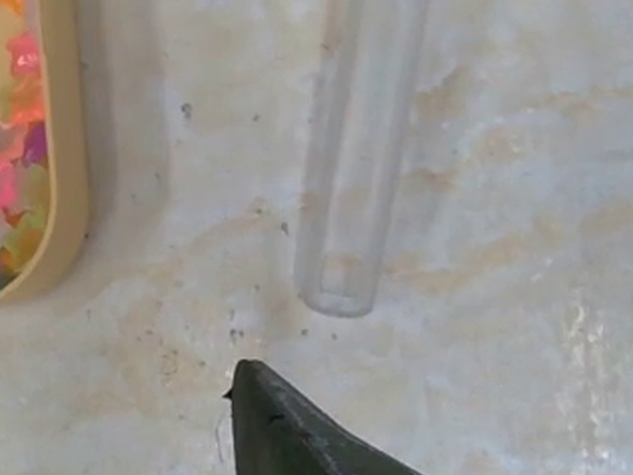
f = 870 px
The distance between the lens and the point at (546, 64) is 31 cm.
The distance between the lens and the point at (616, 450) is 30 cm.
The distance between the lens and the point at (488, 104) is 31 cm.
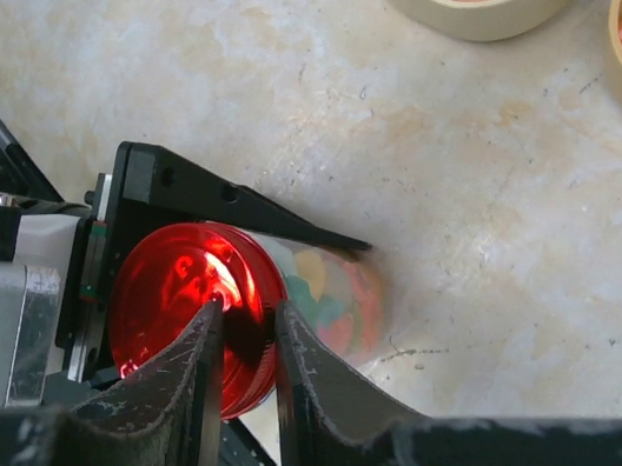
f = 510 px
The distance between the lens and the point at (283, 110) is 29 cm.
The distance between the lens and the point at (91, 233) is 18 cm.
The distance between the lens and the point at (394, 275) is 25 cm.
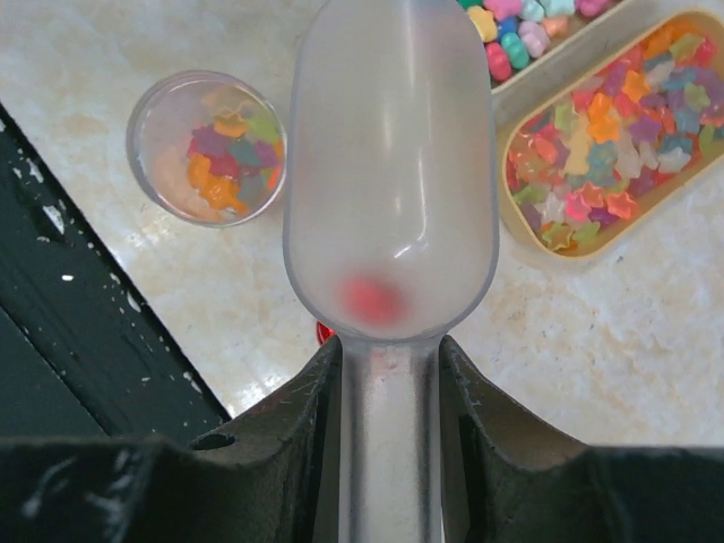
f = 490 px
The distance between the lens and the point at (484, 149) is 13 cm.
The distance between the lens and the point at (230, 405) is 34 cm.
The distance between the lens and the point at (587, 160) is 33 cm.
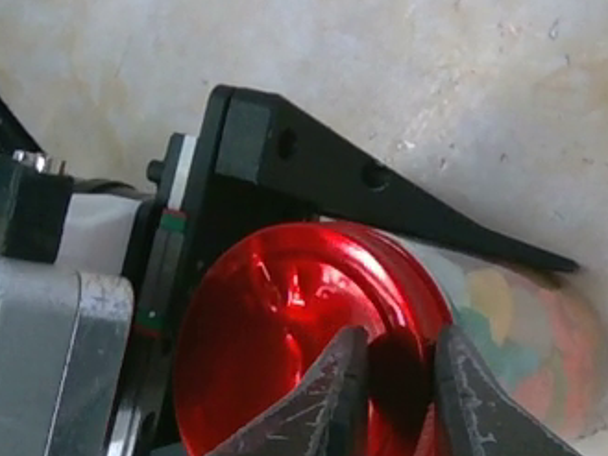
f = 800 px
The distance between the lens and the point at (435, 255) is 19 cm.
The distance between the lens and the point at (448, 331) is 14 cm.
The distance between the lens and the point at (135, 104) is 36 cm.
